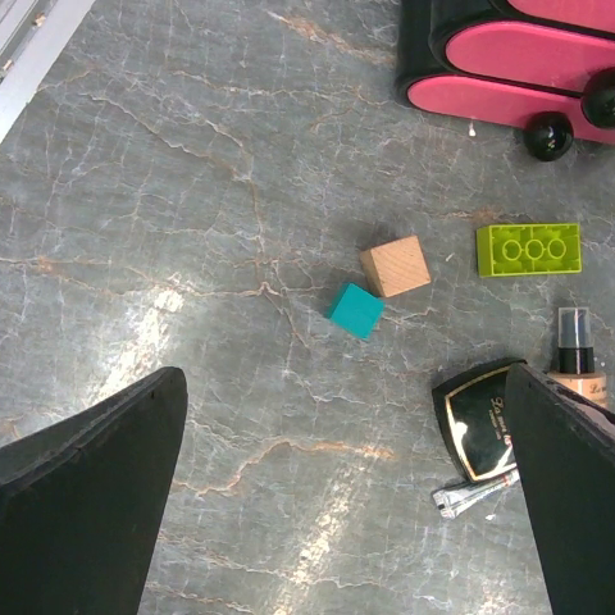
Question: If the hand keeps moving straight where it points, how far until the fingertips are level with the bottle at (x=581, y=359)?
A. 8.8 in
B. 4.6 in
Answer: B.

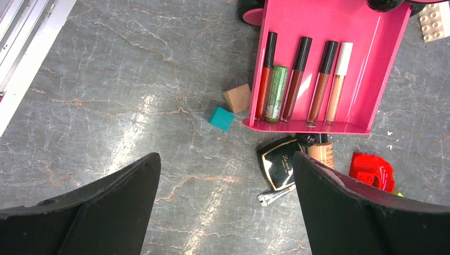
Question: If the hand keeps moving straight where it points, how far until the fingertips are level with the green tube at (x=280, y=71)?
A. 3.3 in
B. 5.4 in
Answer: B.

